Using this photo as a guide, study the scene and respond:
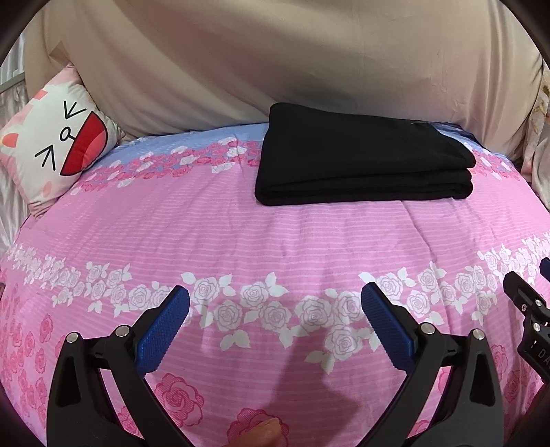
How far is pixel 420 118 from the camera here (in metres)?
0.339

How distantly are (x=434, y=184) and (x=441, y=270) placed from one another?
108 mm

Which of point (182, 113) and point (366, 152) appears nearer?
point (366, 152)

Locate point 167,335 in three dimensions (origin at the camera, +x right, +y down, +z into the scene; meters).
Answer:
(-0.048, 0.051, 0.075)

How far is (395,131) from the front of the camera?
9.12 inches

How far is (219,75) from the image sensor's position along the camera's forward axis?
30.8 cm

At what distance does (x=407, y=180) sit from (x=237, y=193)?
18.4 centimetres

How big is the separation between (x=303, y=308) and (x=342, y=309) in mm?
25

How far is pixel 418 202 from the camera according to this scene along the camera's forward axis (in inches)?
7.72

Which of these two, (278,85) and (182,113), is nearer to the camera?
(278,85)

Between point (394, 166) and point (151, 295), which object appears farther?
point (394, 166)

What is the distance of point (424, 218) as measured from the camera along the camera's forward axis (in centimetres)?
17.7

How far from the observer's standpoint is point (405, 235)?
0.162 metres

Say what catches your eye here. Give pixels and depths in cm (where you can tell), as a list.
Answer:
- pink rose-print bed cover [241,234]: 17.7 cm
- cartoon-face pillow [58,148]

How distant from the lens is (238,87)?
0.330 meters

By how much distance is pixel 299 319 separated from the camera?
0.388 feet

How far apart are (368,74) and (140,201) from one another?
40.4 cm

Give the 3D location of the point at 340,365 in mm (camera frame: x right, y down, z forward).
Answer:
(37, 81, 94)
